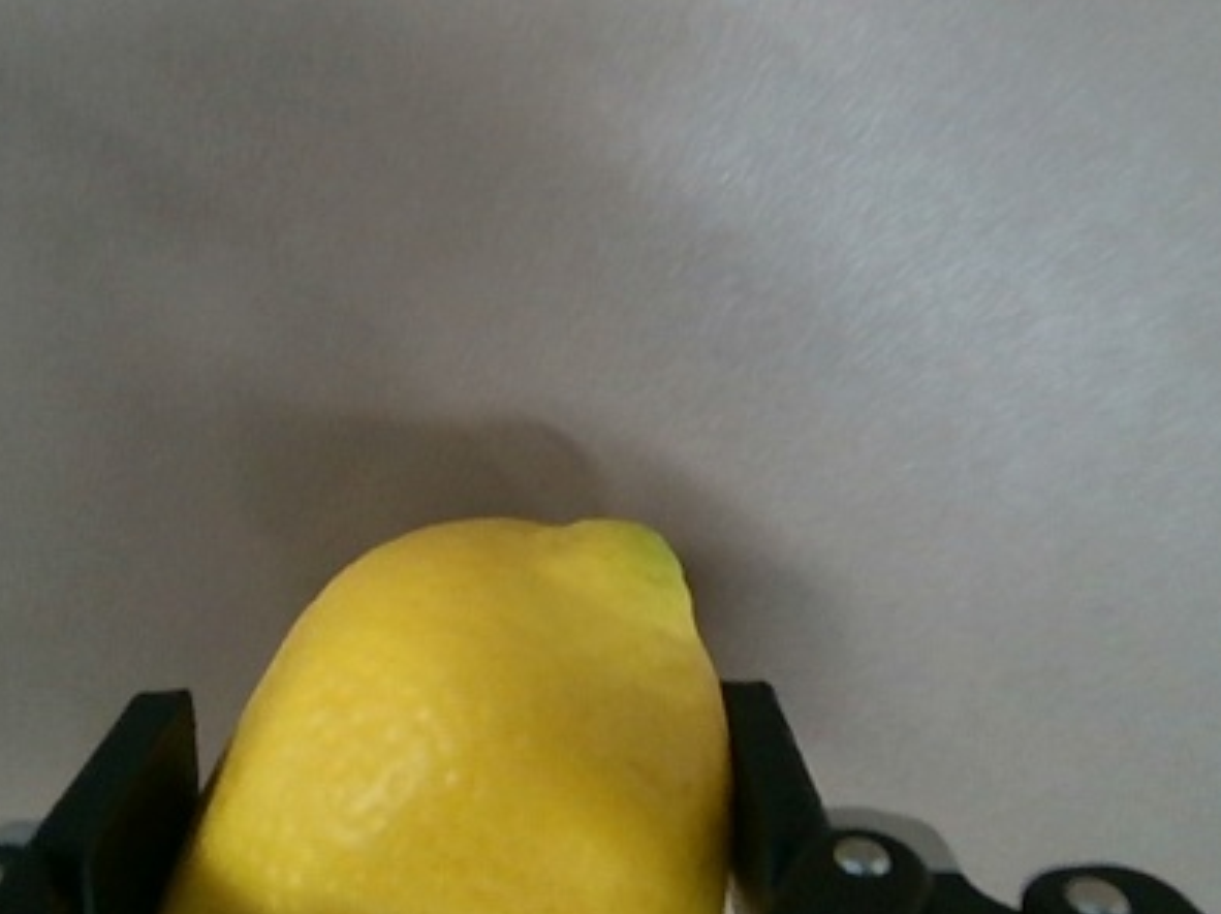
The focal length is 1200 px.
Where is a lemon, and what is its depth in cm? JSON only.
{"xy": [466, 831], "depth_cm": 11.3}
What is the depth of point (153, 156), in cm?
16.4
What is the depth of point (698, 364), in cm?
16.7
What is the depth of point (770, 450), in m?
0.168
